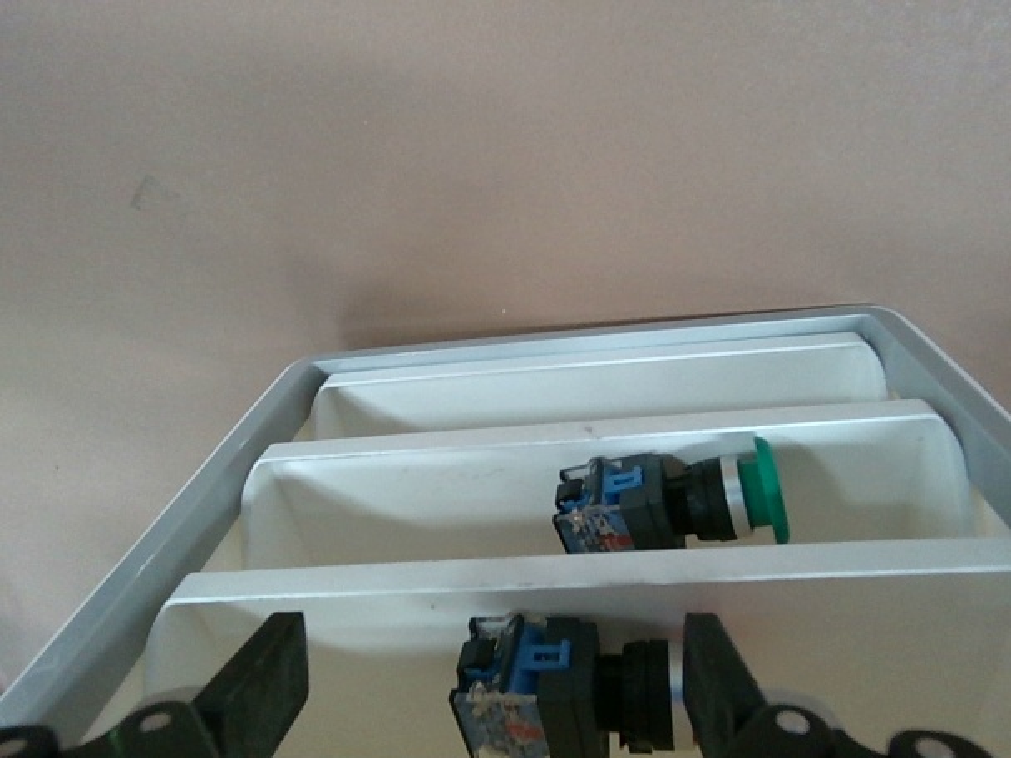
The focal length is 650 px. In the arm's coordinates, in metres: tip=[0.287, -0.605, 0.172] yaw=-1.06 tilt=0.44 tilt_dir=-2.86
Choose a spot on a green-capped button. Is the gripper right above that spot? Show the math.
Green-capped button: at (730, 497)
Going straight down, the gripper lands at: (507, 594)
Offset right in the picture: about 0.067 m
Offset up in the picture: about 0.004 m
Picture right, in the arm's axes = (cos(yaw), sin(yaw)) = (cos(-1.06), sin(-1.06)) = (0.489, -0.872)
Picture up, in the arm's axes = (-sin(yaw), cos(yaw)) = (0.872, 0.489)
Move = offset right * picture right + offset up * picture up = 0.067 * (0.489, -0.872) + 0.004 * (0.872, 0.489) = (0.036, -0.056) m
New position = tip + move = (0.287, -0.605) + (0.036, -0.056) = (0.323, -0.661) m
Distance to move = sqrt(0.036^2 + (-0.056)^2) = 0.067 m
Lined up (within 0.02 m)? 0.067 >= 0.02, so no
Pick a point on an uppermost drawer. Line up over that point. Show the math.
Uppermost drawer: at (607, 386)
Going straight down, the gripper lands at: (507, 594)
Offset right in the picture: about 0.027 m
Offset up in the picture: about -0.003 m
Picture right, in the arm's axes = (cos(yaw), sin(yaw)) = (cos(-1.06), sin(-1.06)) = (0.489, -0.872)
Picture up, in the arm's axes = (-sin(yaw), cos(yaw)) = (0.872, 0.489)
Move = offset right * picture right + offset up * picture up = 0.027 * (0.489, -0.872) + (-0.003) * (0.872, 0.489) = (0.011, -0.025) m
New position = tip + move = (0.287, -0.605) + (0.011, -0.025) = (0.298, -0.630) m
Distance to move = sqrt(0.011^2 + (-0.025)^2) = 0.027 m
Lined up to begin with (within 0.02 m)? 0.027 >= 0.02, so no
